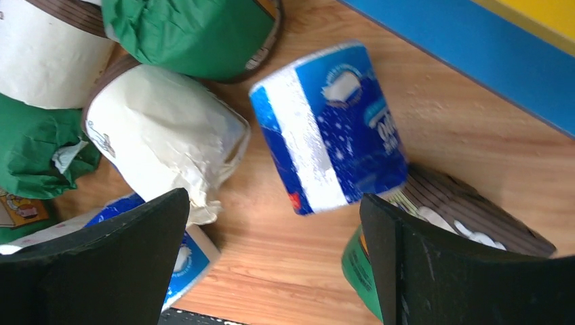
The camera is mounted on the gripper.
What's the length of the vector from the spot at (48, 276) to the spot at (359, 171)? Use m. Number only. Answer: 0.174
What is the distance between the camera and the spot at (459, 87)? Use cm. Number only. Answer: 27.2
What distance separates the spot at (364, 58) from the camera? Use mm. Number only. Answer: 209
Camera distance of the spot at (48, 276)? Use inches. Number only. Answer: 2.4
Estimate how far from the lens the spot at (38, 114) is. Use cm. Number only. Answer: 29.8
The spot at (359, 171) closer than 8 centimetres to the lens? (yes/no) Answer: no
